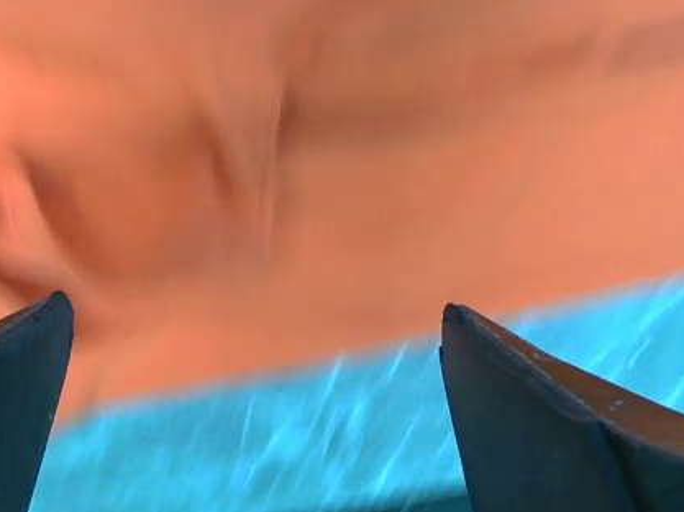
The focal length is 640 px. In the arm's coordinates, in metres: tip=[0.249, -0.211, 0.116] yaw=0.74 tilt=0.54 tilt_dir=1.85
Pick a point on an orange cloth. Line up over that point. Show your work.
Orange cloth: at (273, 99)
Going straight down, the gripper lands at: (194, 179)
Error right in the picture ≈ 0.030 m
Error up in the picture ≈ 0.030 m
Picture right, in the arm's axes = (cos(yaw), sin(yaw)) = (cos(0.74), sin(0.74)) = (0.738, 0.674)
Picture up, in the arm's axes = (-sin(yaw), cos(yaw)) = (-0.674, 0.738)
Move = error right × picture right + error up × picture up = 0.030 × (0.738, 0.674) + 0.030 × (-0.674, 0.738) = (0.002, 0.042) m
Goal = tip + move = (0.249, -0.211) + (0.002, 0.042) = (0.251, -0.169) m
Length of the move = √(0.002² + 0.042²) = 0.042 m
Lined up before the move (within 0.02 m)? 0.042 ≥ 0.02, so no
